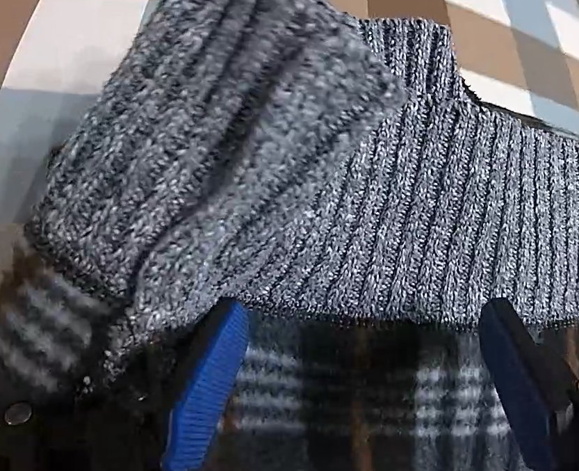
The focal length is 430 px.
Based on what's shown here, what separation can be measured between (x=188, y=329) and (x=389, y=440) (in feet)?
0.257

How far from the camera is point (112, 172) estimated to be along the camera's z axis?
0.337 feet

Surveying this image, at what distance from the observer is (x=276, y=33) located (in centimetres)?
10.8

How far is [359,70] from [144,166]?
6.4cm

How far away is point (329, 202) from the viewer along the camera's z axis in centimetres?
12.3

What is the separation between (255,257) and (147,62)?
6.2 cm

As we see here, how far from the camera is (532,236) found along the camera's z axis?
139 mm

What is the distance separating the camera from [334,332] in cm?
13.6

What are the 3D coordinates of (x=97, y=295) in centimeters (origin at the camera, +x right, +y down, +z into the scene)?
(-5.0, 1.6, 10.3)

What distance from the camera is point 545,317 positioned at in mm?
144

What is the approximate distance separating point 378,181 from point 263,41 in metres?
0.054

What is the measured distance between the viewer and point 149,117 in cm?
10.5

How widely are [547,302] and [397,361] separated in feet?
0.210

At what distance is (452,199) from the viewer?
0.133 m

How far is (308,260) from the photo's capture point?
12.5 centimetres

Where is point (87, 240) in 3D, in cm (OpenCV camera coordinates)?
(-5.2, 0.2, 10.1)

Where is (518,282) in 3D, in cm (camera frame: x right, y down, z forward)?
(8.2, 1.9, 13.9)

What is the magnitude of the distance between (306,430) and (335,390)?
0.017m
